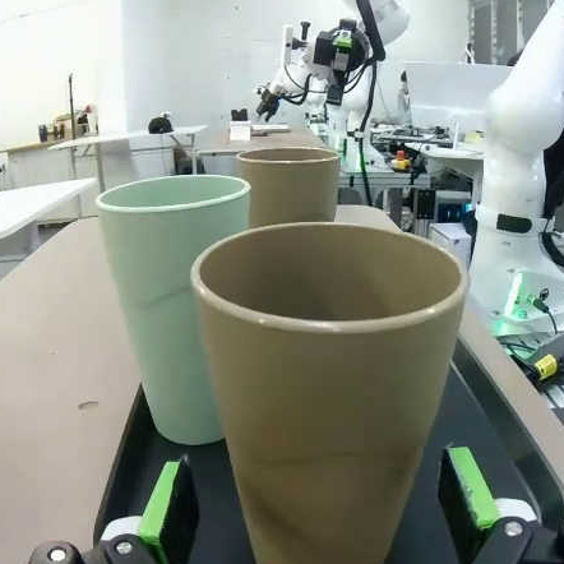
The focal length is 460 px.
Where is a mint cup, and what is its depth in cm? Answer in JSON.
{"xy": [174, 324], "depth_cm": 23.7}
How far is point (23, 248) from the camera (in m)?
1.069
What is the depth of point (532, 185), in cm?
64.7
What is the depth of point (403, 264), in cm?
17.1
